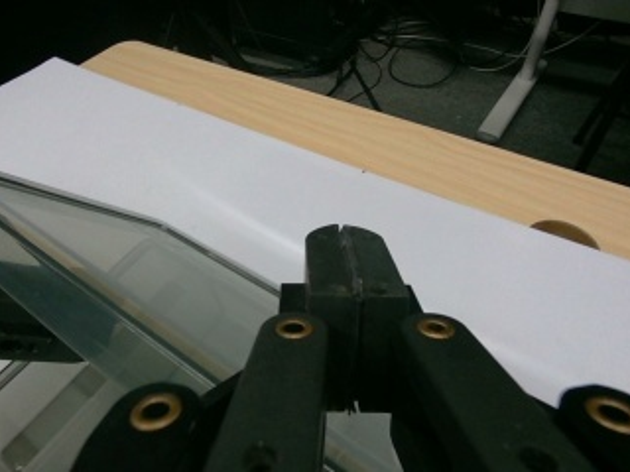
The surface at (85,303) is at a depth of 9 cm.
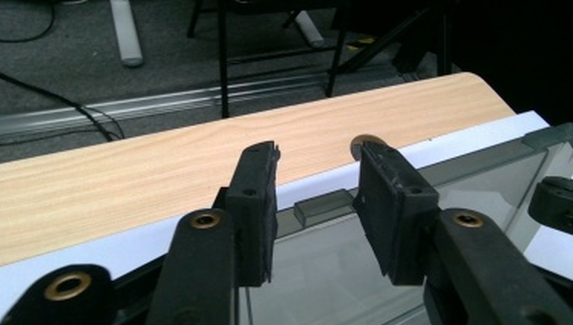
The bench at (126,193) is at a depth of 29 cm.
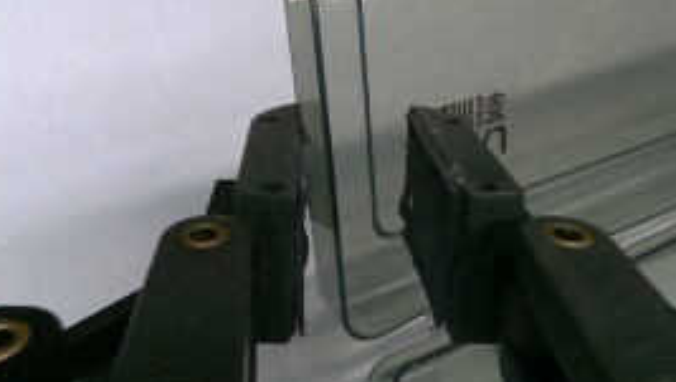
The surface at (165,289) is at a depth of 7 cm.
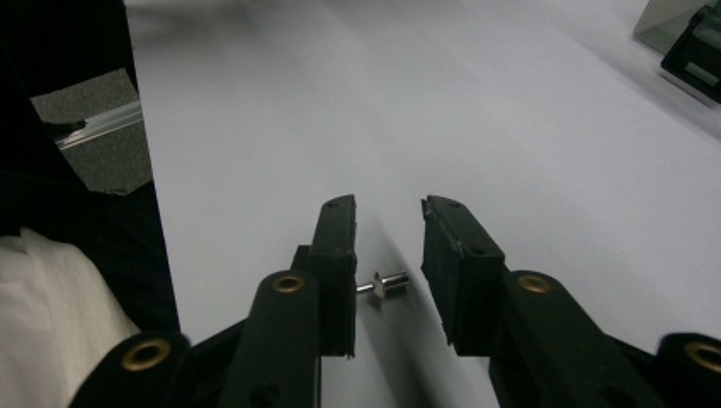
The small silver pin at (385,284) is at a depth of 12 cm.
